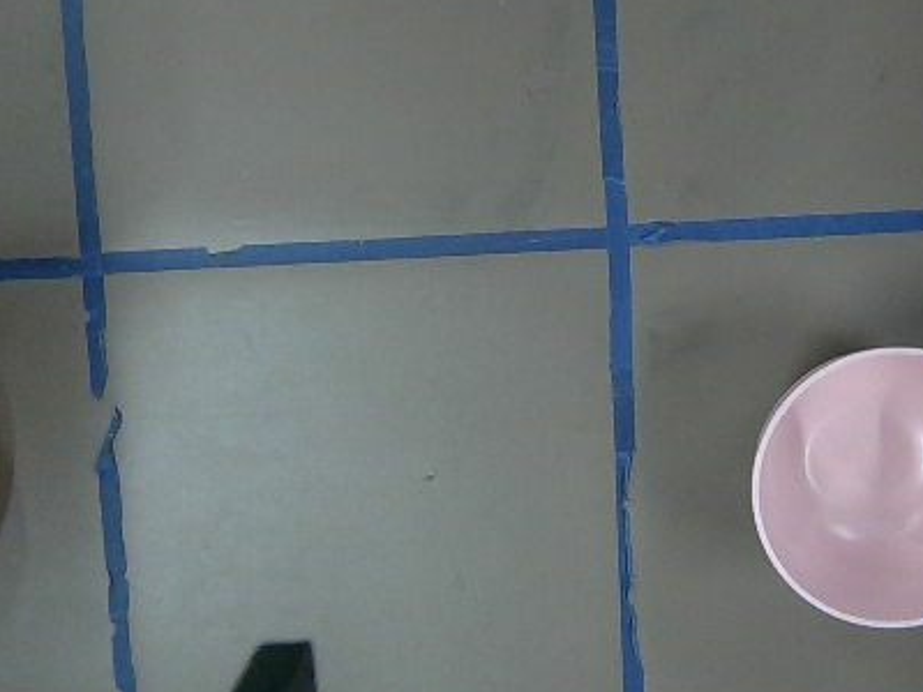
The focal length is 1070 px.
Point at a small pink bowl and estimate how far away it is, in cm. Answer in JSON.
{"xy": [898, 469], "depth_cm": 50.0}
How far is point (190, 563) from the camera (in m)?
0.511
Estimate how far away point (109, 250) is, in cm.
49.7
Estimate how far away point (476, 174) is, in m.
0.493
